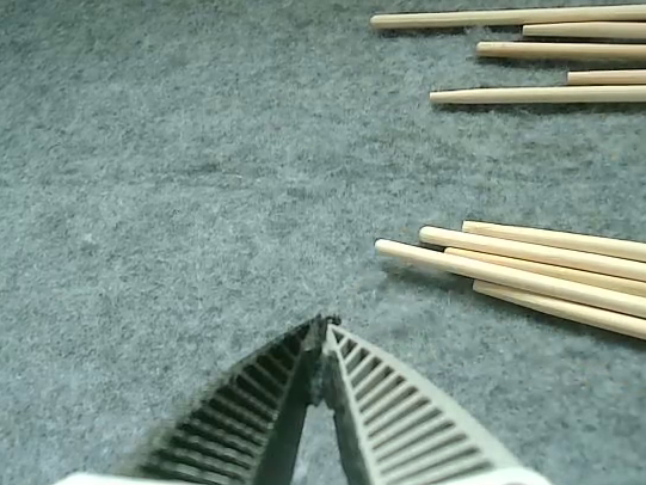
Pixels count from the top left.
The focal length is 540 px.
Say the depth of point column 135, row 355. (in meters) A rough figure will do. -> About 0.20m
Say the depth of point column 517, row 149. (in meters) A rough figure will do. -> About 0.19m
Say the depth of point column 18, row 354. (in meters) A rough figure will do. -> About 0.21m
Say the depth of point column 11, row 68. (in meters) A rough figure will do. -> About 0.30m
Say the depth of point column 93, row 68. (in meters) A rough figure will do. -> About 0.28m
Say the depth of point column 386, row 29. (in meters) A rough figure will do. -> About 0.24m
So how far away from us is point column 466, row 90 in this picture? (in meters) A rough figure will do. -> About 0.21m
